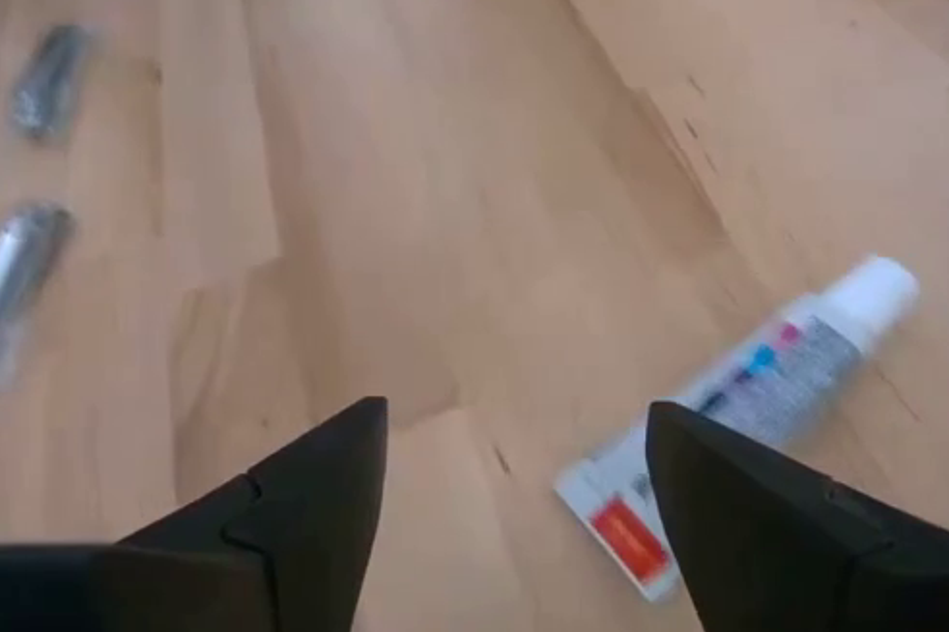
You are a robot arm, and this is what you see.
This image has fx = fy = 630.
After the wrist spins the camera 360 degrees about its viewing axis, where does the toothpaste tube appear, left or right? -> right
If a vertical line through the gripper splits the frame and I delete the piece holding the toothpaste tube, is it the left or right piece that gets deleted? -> right
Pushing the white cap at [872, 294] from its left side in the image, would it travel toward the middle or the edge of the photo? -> the edge
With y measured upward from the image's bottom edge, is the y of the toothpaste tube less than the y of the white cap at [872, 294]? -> yes
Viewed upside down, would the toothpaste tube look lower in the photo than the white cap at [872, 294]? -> no
